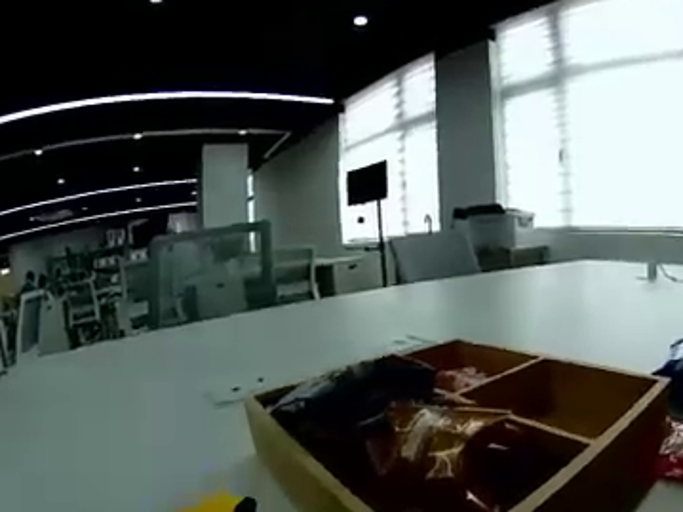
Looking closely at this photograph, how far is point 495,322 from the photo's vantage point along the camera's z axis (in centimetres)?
59.2

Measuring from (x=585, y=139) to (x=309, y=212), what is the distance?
3.73 m

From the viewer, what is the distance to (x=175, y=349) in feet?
2.16

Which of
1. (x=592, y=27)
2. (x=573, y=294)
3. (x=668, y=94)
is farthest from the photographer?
(x=592, y=27)

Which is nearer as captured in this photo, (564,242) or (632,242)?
(632,242)

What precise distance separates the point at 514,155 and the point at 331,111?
108.55 inches

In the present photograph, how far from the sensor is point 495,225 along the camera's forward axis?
2.30m

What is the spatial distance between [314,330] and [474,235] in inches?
78.20

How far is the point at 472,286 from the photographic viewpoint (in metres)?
1.05

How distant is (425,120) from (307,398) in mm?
3665

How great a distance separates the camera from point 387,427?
189 millimetres

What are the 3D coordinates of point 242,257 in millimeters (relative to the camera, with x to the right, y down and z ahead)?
(-328, -2, 1290)

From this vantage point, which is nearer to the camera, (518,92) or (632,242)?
(632,242)

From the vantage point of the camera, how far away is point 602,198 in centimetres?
212.3

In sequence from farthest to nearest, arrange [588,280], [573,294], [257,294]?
[257,294]
[588,280]
[573,294]

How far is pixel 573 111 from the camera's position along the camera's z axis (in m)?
2.24

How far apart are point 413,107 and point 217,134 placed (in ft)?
9.96

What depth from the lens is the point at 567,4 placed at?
215.9cm

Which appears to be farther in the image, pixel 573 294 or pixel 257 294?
pixel 257 294

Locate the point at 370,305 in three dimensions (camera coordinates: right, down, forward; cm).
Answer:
(6.4, 11.0, 89.0)

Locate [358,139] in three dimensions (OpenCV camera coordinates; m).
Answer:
(0.138, -1.323, 4.465)

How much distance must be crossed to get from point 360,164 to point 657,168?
10.348 feet

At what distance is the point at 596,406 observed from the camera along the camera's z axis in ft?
0.71
